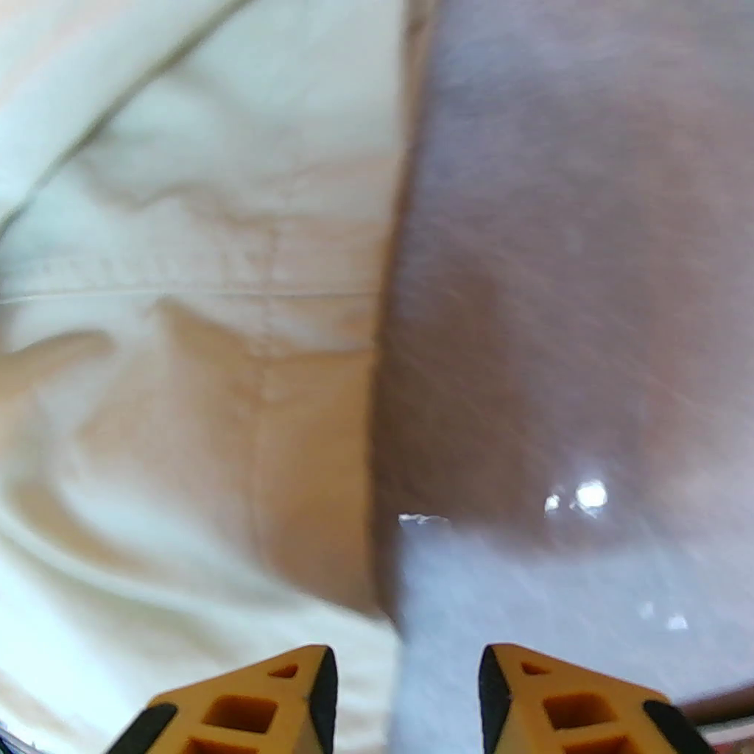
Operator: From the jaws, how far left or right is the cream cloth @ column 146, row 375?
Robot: Close to 0.059 m left.
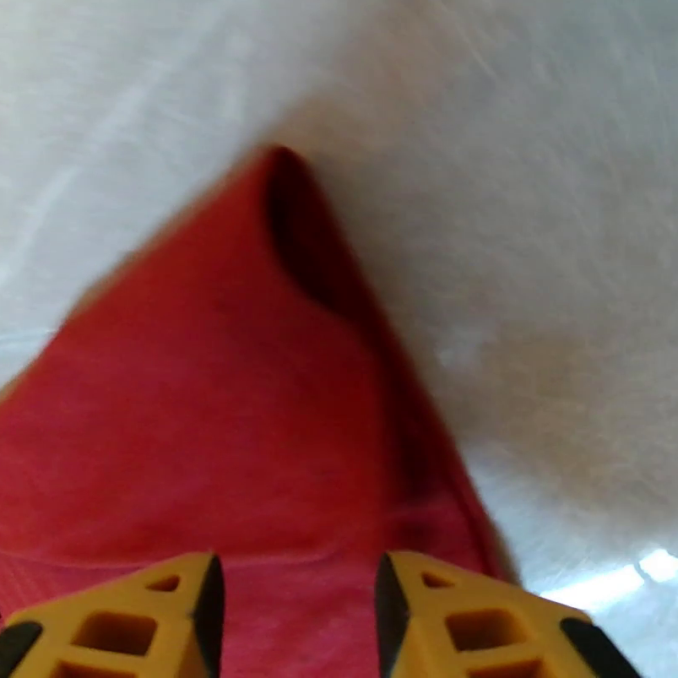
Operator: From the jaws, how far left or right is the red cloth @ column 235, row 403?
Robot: Close to 0.013 m left.
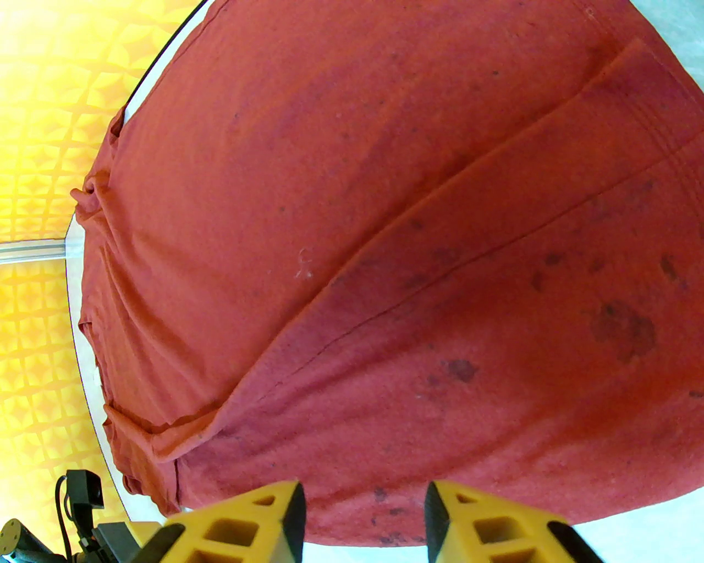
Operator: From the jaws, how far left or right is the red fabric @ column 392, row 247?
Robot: Close to 0.012 m right.
